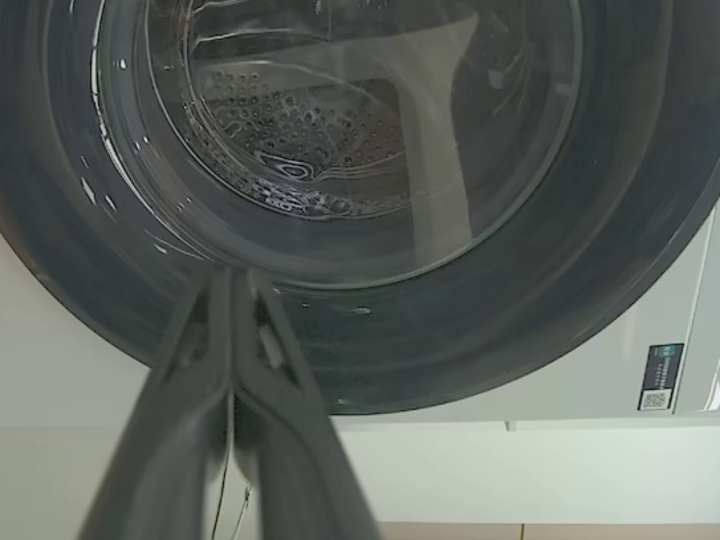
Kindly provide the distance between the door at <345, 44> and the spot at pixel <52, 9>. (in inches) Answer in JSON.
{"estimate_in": 7.1}
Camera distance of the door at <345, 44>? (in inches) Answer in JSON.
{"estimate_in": 16.2}
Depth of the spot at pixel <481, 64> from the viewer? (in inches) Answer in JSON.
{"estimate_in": 16.2}
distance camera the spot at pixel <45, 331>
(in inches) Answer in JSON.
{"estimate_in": 18.1}
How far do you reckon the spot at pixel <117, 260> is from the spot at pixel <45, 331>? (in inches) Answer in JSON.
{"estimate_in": 4.3}
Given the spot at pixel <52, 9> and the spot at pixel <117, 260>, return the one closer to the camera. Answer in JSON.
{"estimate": "spot at pixel <52, 9>"}
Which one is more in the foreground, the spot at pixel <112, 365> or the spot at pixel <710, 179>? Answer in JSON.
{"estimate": "spot at pixel <710, 179>"}
